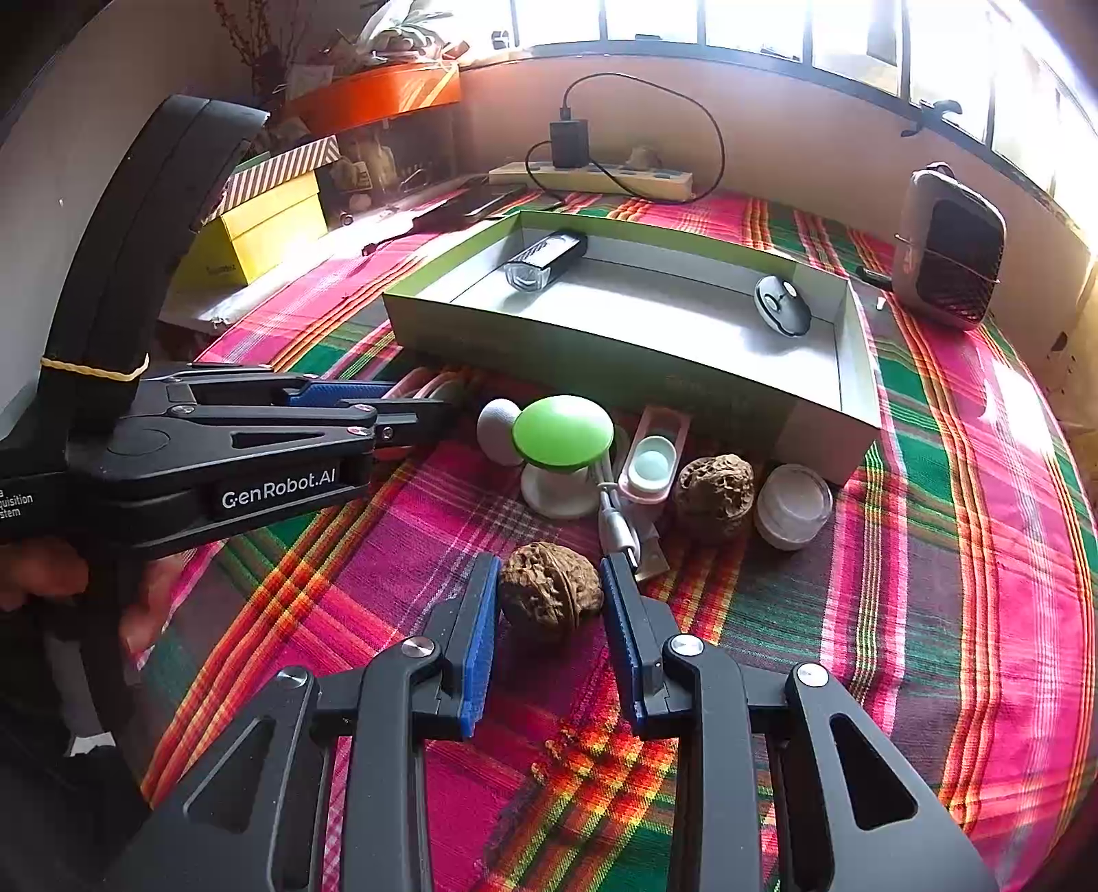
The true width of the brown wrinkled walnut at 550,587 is 27 millimetres.
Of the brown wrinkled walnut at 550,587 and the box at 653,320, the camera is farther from the box.
